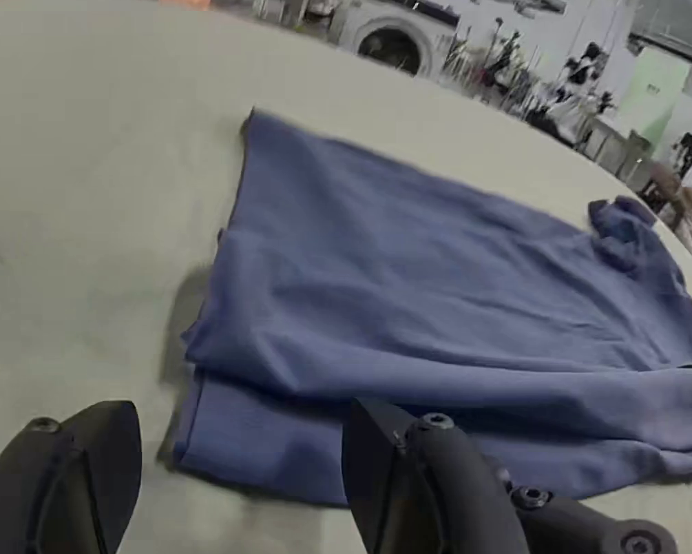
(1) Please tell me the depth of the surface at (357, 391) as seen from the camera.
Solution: 15.1 cm
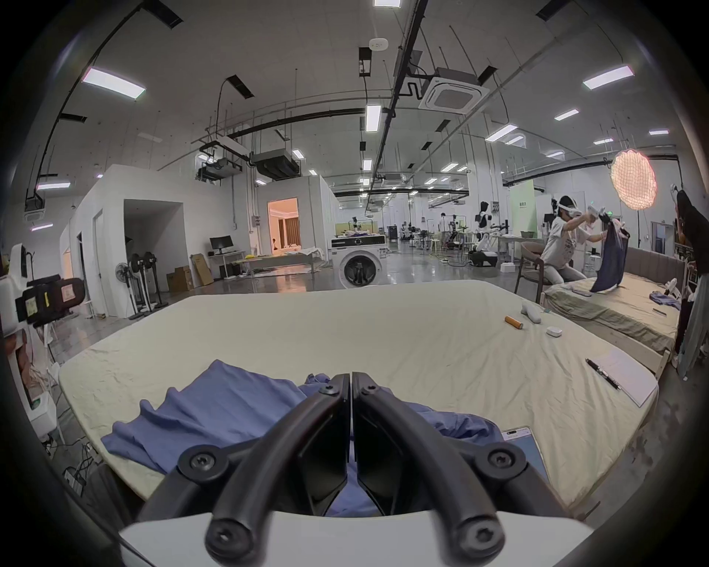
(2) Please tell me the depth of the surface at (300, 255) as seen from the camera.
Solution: 213.8 cm
